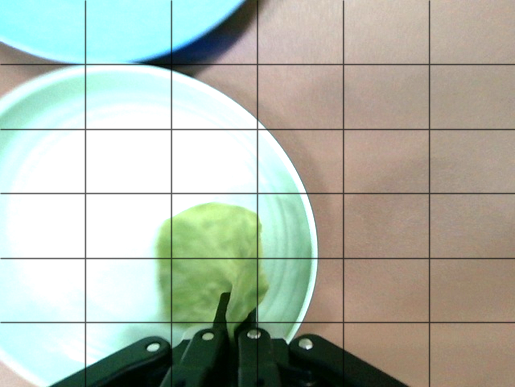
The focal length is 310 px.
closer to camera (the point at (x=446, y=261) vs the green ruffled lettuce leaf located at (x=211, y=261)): the green ruffled lettuce leaf located at (x=211, y=261)
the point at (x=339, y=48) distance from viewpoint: 17.4 cm
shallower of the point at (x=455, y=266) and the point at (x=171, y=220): the point at (x=171, y=220)
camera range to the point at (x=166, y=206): 18.2 cm
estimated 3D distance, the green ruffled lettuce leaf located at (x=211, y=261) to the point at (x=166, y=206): 4.6 cm
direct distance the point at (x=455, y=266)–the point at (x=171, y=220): 18.1 cm
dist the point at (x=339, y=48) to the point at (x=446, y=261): 14.9 cm
